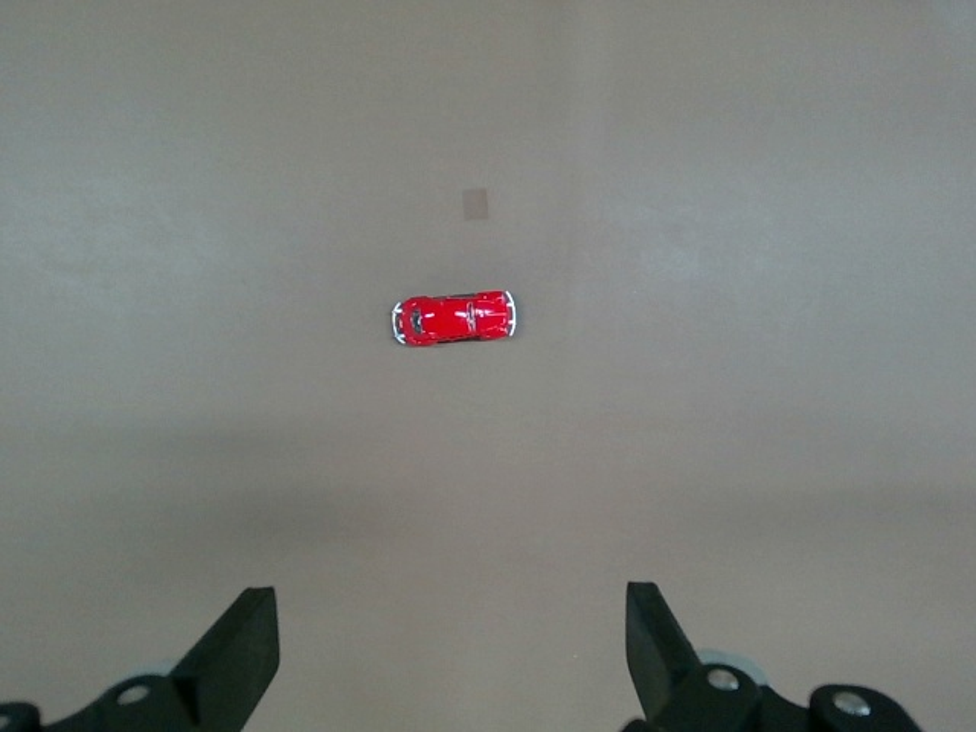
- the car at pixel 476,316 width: 43 millimetres
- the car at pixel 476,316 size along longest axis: 120 millimetres
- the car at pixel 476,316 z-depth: 556 millimetres
